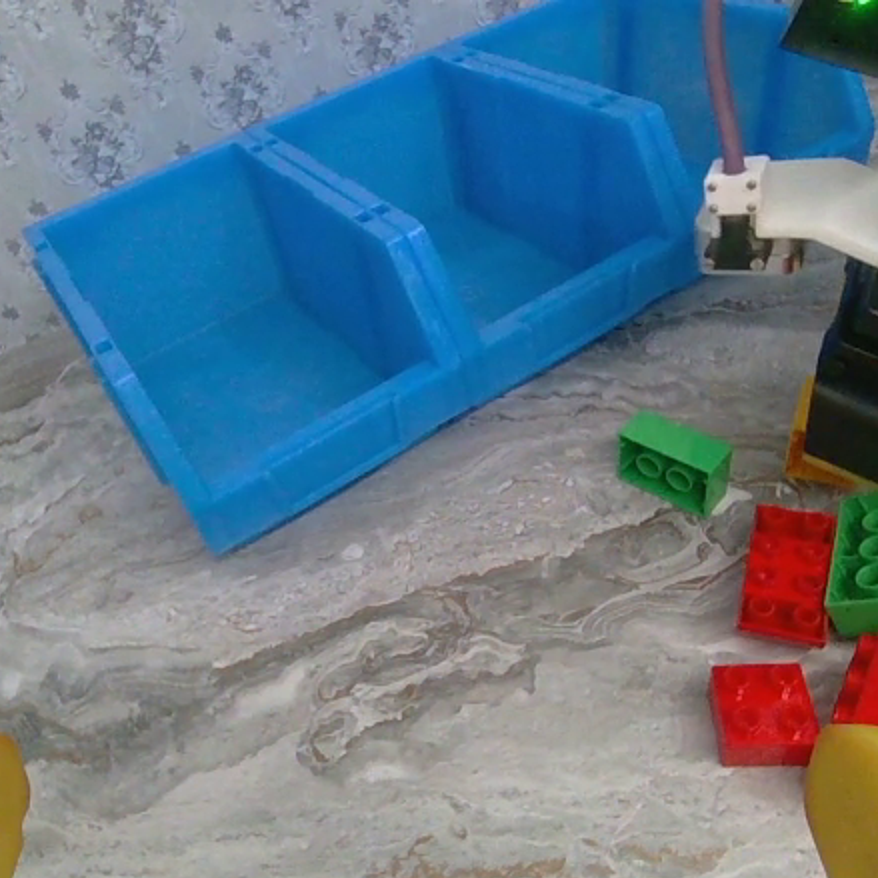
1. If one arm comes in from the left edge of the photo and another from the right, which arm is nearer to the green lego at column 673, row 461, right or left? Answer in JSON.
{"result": "right"}
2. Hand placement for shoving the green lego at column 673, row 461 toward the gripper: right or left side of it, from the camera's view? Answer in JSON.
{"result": "right"}
